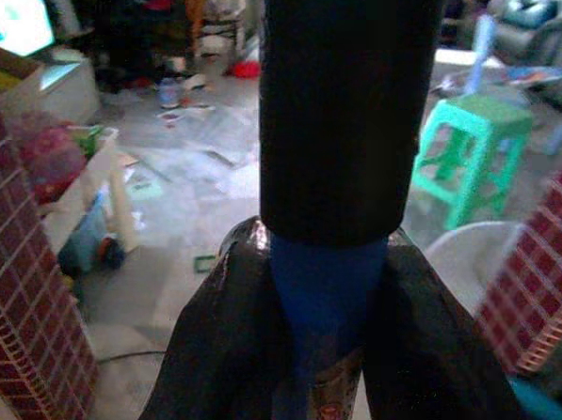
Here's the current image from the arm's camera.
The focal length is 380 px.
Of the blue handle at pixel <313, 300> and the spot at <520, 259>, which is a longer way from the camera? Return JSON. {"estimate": "spot at <520, 259>"}
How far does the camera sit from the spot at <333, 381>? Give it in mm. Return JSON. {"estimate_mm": 77}
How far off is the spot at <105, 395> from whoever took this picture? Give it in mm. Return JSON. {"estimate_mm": 849}
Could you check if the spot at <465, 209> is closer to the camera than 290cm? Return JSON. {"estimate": true}
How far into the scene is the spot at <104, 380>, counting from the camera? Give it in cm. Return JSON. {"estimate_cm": 87}
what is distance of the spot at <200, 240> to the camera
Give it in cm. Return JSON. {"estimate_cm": 127}
